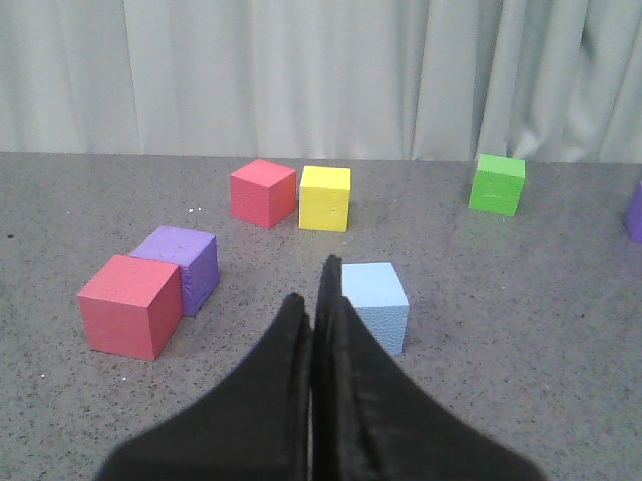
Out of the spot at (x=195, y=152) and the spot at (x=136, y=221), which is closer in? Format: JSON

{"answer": "spot at (x=136, y=221)"}

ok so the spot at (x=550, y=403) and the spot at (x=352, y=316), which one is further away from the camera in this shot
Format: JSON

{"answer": "spot at (x=550, y=403)"}

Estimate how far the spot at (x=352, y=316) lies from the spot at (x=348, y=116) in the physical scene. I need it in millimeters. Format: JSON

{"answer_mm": 712}

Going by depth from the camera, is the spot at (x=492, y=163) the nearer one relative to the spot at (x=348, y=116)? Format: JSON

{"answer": true}

